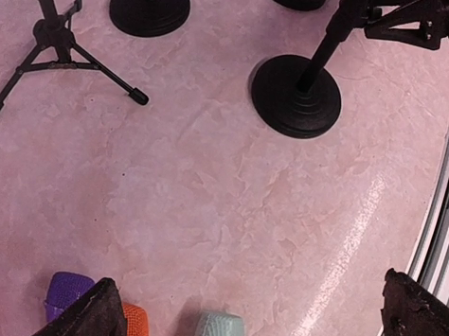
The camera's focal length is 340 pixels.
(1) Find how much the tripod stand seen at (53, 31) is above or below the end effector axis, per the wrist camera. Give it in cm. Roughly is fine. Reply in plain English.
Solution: A correction of 5 cm up.
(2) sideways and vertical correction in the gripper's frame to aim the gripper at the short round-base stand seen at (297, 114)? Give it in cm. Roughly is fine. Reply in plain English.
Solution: It's 6 cm right and 6 cm down in the gripper's frame.
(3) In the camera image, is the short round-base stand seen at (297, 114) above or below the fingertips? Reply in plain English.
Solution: In the camera image, the short round-base stand seen at (297, 114) is above the fingertips.
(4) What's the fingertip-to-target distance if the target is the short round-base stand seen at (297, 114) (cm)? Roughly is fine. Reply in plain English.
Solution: 30 cm, roughly.
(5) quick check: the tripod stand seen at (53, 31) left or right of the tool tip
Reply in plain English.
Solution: Left.
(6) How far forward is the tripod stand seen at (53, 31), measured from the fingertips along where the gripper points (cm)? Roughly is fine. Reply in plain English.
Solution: Close to 24 cm.
